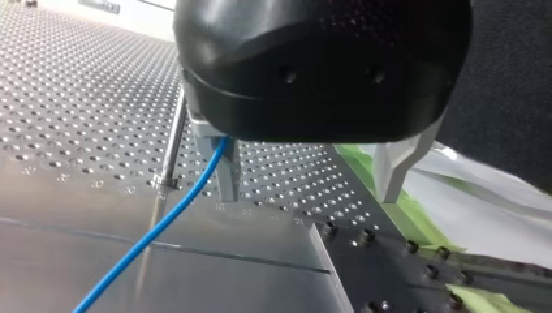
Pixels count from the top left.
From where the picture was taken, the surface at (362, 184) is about 41 cm away.
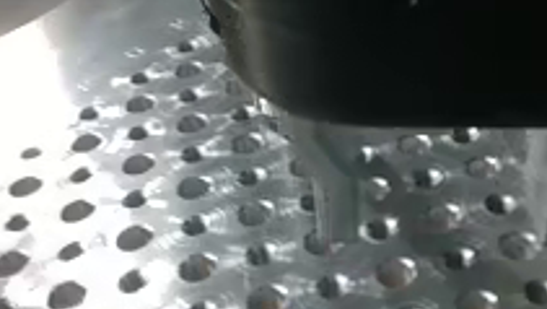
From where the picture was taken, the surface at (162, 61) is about 25 cm away.
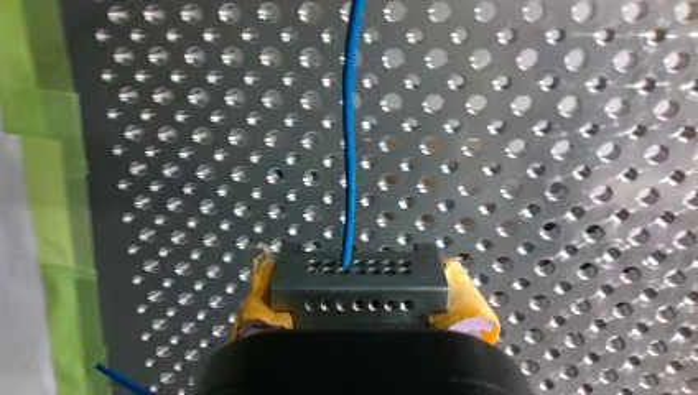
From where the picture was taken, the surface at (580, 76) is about 22 cm away.
